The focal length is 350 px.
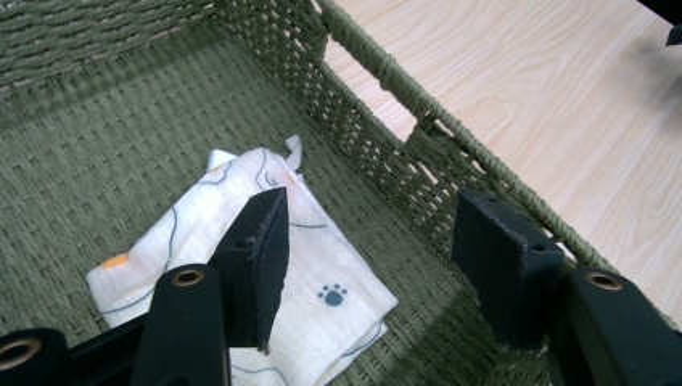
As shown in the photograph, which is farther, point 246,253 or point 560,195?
point 560,195

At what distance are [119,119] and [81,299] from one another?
0.445 feet

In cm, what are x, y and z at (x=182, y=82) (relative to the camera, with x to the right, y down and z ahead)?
(-13.4, -9.3, 29.4)

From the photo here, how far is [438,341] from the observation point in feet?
0.788

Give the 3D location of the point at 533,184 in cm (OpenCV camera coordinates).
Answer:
(17.6, -0.8, 31.9)

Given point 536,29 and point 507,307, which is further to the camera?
point 536,29

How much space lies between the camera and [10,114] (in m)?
0.257

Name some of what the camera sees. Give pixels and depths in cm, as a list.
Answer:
- cloth (322, 266): 23.1 cm
- basket wall (386, 151): 23.3 cm

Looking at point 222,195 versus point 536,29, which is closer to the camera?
point 222,195

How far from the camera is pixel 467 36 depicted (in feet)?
1.284

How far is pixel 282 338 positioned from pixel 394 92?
6.20 inches

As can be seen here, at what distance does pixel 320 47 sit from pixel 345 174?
9.9 centimetres

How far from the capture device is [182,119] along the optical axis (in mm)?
279

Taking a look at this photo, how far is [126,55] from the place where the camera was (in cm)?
29.5

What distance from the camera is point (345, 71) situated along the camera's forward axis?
33.4cm

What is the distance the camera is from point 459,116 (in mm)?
338

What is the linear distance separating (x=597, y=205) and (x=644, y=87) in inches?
7.83

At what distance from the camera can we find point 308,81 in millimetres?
265
